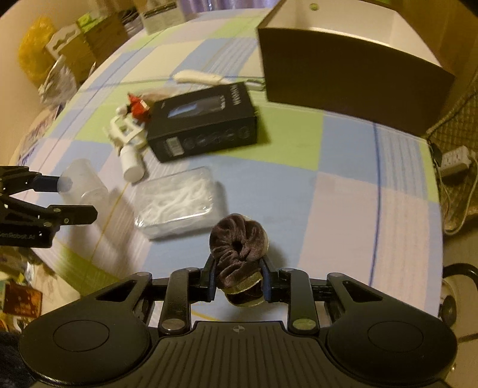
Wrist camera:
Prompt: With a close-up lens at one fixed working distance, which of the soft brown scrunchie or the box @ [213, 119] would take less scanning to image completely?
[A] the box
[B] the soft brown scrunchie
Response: B

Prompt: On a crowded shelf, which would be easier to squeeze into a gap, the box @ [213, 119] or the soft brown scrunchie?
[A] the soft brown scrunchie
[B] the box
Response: A

